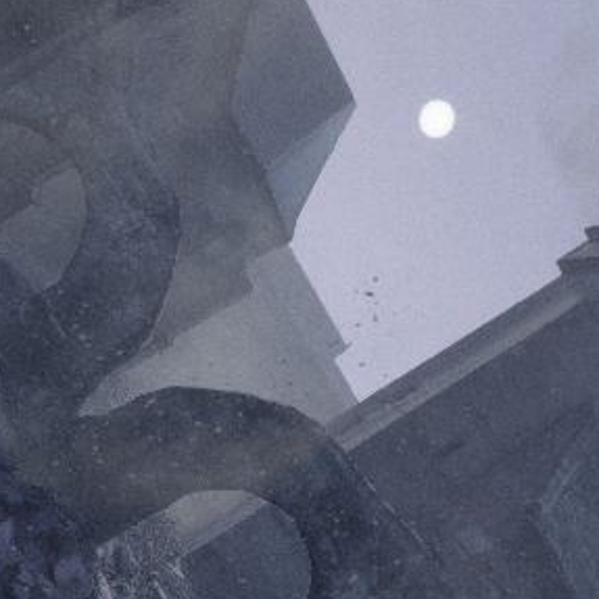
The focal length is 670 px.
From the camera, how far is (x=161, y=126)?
65.9 feet

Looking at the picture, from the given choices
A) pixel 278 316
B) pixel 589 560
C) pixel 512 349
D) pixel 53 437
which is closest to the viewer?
pixel 53 437

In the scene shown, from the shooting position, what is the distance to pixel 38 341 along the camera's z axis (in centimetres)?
1000

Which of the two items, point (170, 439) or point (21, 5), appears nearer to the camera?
point (21, 5)

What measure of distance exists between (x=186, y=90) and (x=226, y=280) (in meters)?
6.39

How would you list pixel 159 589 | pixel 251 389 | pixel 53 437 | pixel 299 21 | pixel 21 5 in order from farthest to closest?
pixel 251 389 > pixel 299 21 > pixel 159 589 > pixel 53 437 > pixel 21 5

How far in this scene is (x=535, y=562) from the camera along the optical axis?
45.4 feet

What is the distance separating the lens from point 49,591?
6.30 meters

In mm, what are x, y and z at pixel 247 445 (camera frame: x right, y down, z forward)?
(-722, 2088, 9187)

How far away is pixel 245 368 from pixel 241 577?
22205 mm

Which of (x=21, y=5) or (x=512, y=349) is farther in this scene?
(x=512, y=349)

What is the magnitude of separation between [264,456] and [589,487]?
10.3 meters

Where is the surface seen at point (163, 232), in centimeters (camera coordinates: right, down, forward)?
(-202, -92, 1045)

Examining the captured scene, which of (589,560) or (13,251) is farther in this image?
(13,251)

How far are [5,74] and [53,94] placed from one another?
107 inches

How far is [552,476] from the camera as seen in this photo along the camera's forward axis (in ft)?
46.9

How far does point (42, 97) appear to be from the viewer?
10.4 m

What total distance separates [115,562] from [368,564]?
4.39m

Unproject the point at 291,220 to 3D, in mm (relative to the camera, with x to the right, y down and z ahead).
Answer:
(-234, -2476, 23192)

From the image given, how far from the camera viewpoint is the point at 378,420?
1656cm

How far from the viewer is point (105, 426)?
901 cm

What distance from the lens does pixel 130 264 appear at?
1031 centimetres

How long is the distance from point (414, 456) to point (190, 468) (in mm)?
8237
